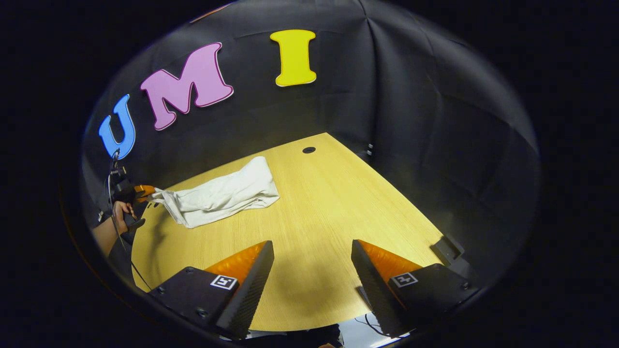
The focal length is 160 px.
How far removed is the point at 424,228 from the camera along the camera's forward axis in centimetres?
25.1

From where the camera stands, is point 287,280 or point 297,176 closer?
point 287,280

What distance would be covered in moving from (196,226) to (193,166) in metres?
0.37

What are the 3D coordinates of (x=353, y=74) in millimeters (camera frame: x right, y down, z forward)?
(194, -523, 525)

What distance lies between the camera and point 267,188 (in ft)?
1.41

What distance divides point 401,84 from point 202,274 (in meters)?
0.82

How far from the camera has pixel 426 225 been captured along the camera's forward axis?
0.833ft

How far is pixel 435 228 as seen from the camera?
0.24 metres

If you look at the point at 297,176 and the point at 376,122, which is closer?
the point at 297,176

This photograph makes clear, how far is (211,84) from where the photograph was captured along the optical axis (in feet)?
1.20

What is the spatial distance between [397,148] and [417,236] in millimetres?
530

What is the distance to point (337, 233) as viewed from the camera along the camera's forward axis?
310 mm

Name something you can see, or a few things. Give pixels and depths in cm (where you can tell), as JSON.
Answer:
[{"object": "dark fitting", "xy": [447, 249]}, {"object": "wooden table", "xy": [329, 213], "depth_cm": 36.0}]

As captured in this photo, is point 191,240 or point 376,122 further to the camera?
point 376,122

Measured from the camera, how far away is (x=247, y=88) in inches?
17.42

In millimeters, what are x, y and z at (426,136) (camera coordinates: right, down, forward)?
(482, -197, 485)

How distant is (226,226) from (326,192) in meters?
0.31

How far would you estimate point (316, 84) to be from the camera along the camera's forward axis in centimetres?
52.3
